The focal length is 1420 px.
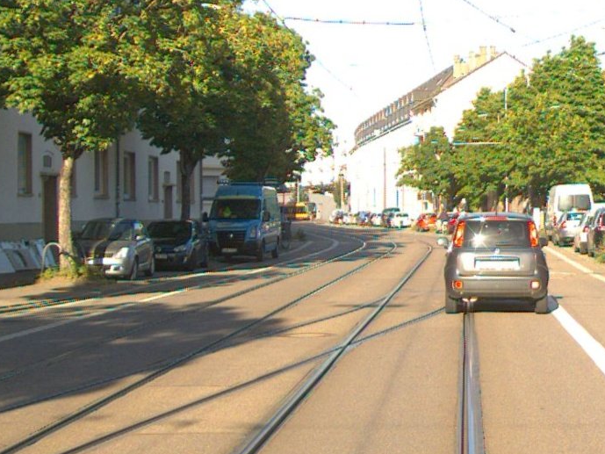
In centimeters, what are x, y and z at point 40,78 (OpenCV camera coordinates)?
(-553, -303, 3143)

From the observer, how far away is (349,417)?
35.5ft

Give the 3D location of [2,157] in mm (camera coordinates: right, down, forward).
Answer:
(-7640, -1724, 38069)

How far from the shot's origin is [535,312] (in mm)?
21824

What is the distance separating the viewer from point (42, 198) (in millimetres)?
41458

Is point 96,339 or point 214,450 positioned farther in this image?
point 96,339

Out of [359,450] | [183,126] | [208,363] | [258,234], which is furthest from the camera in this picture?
[258,234]

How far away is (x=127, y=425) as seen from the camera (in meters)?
10.9

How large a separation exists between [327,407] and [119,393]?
7.46 ft

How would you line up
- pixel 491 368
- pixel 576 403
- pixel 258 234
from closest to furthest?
pixel 576 403
pixel 491 368
pixel 258 234

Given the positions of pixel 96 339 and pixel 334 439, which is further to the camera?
pixel 96 339

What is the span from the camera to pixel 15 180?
39.0 m

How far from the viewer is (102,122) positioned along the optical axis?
33.8 m

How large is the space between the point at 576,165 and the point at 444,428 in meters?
66.2

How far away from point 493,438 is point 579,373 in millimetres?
4000

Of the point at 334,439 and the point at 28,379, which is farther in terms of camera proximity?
the point at 28,379

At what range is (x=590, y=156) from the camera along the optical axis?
7261cm

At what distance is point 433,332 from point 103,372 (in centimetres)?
516

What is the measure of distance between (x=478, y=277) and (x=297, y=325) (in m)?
2.82

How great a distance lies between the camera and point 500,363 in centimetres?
1455

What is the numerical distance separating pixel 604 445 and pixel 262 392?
158 inches

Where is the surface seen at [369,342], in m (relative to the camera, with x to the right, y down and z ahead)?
(0.80, 1.33, 17.06)

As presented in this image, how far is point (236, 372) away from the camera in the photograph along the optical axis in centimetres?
1418
